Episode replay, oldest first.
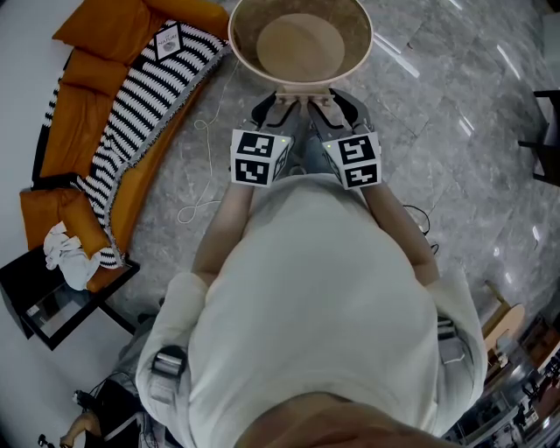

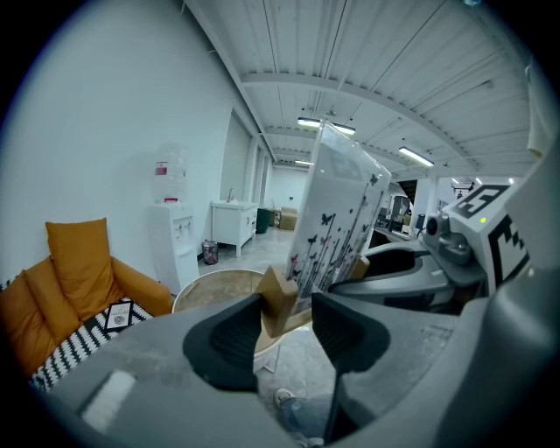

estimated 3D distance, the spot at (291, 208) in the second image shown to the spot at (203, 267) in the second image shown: 3.19 meters
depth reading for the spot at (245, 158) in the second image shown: 2.96 meters
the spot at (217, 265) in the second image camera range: 1.57 meters
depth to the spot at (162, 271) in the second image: 0.86 meters
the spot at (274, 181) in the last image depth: 4.73 meters
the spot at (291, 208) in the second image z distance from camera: 4.17 meters
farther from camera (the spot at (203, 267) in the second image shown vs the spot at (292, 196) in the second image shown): the spot at (292, 196) in the second image shown
